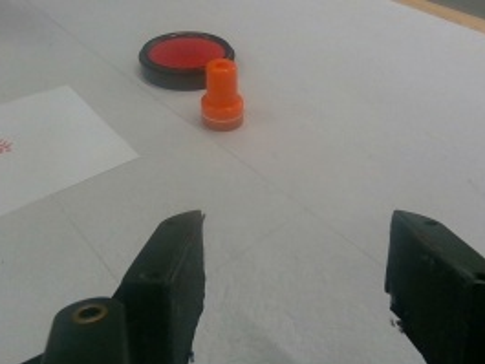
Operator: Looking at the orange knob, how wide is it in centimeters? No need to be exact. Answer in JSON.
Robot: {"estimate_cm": 2}
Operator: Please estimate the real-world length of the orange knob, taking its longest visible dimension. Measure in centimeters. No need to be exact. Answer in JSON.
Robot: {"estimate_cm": 4}
